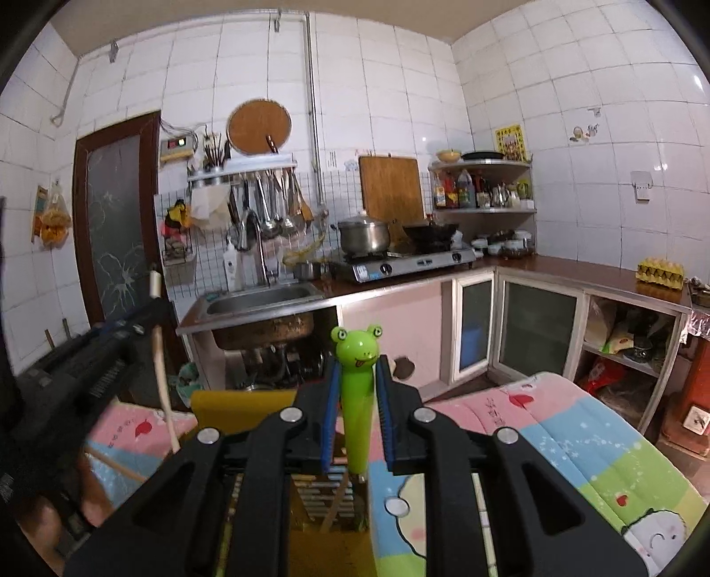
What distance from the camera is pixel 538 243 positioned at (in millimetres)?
1587

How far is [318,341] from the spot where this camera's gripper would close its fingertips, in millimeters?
1300

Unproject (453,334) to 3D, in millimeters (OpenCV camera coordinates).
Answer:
(498, 219, 1327)

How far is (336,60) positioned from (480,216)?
1564 millimetres

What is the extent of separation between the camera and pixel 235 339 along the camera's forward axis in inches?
39.08

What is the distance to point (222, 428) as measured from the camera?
16.7cm

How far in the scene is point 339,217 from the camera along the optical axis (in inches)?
61.84

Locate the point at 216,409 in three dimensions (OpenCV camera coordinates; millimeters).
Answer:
(-99, 84, 164)

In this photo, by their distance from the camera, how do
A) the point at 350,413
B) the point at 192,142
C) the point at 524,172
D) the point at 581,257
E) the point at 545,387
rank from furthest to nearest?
the point at 524,172, the point at 581,257, the point at 192,142, the point at 545,387, the point at 350,413

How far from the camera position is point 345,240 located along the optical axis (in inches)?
50.84

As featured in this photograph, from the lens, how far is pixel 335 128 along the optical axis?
4.786ft

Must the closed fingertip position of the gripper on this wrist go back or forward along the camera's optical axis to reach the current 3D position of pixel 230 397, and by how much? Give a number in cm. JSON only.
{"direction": "forward", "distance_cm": 4.0}

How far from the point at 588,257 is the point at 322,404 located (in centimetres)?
187.2

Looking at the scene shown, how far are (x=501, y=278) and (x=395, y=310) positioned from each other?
2.090 feet

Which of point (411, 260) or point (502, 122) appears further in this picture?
point (502, 122)

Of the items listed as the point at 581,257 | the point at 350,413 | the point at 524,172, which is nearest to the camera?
the point at 350,413

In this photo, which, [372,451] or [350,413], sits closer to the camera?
[350,413]

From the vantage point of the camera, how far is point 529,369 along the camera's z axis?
1.233 metres

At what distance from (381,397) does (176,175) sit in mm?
1599

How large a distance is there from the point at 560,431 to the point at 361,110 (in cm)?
185.7

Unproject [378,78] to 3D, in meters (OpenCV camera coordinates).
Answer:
(0.158, -1.493, 1.486)

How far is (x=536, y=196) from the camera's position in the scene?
4.935 ft

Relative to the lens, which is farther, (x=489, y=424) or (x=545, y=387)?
(x=545, y=387)

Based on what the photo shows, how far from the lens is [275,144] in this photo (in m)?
1.330

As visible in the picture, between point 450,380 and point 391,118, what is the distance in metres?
1.699

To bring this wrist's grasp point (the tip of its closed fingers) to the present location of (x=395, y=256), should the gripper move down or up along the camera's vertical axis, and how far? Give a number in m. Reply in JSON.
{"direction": "up", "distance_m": 0.205}

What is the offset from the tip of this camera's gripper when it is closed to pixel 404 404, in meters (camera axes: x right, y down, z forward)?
(0.016, 0.002, -0.042)
